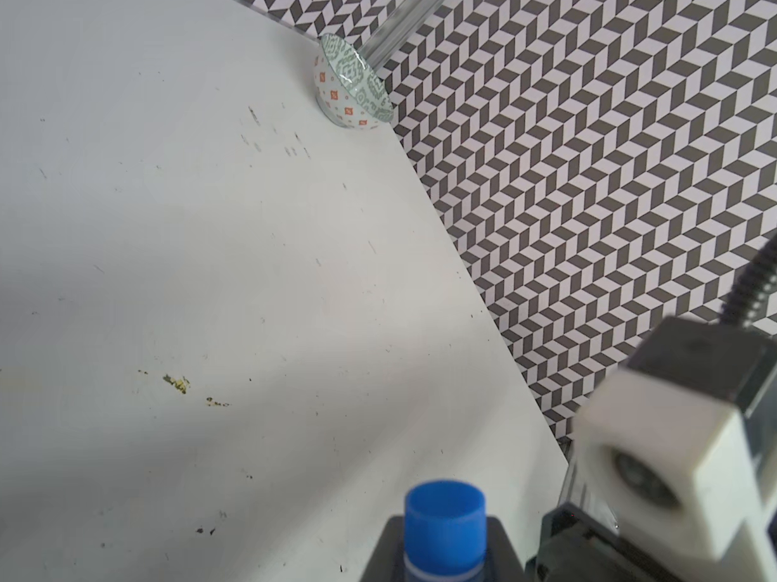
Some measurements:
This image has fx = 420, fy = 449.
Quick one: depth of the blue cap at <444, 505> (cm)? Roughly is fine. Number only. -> 8
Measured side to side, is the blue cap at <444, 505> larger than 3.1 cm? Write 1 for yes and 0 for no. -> 0
